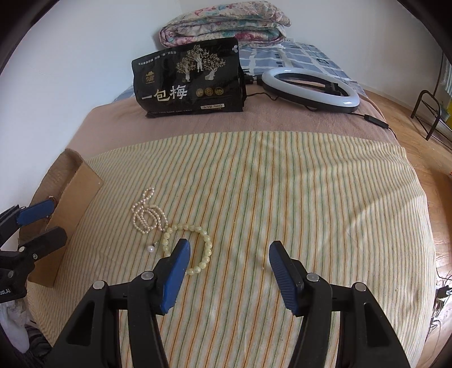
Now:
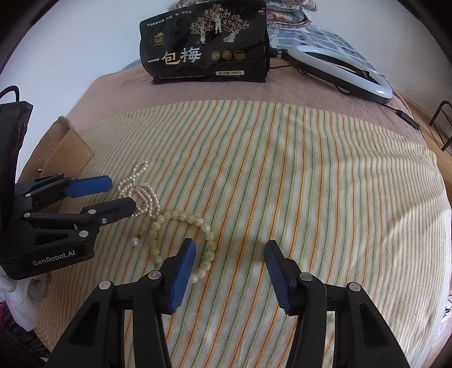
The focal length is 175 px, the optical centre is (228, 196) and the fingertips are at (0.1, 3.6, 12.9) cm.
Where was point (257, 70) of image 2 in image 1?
[235, 102]
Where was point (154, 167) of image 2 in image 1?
[159, 192]
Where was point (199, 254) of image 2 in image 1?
[200, 252]
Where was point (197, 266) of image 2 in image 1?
[199, 260]
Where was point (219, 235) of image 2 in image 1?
[213, 237]
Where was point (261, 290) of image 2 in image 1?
[247, 273]
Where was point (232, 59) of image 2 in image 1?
[213, 95]
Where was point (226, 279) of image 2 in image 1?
[221, 268]
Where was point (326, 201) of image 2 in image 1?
[291, 205]
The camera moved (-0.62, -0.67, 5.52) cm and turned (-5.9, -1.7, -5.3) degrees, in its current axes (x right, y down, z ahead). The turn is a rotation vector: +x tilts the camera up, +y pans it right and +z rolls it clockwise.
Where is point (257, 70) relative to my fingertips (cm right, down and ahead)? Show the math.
Same point in image 1: (235, 102)
Lens distortion: too large to triangulate
Estimated depth ≈ 21.5 cm
Right of the camera ≈ 4.5 cm
Down from the camera ≈ -19.5 cm
Offset = (right, down, depth) - fingertips = (4.5, -19.5, 21.5) - (0.1, 3.6, 12.9) = (4.4, -23.1, 8.6) cm
Between the fingers? no
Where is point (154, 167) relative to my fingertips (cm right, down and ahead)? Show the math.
Same point in image 1: (159, 192)
Lens distortion: too large to triangulate
Estimated depth ≈ 17.3 cm
Right of the camera ≈ -7.9 cm
Down from the camera ≈ -3.2 cm
Offset = (right, down, depth) - fingertips = (-7.9, -3.2, 17.3) - (0.1, 3.6, 12.9) = (-8.0, -6.8, 4.4) cm
Between the fingers? no
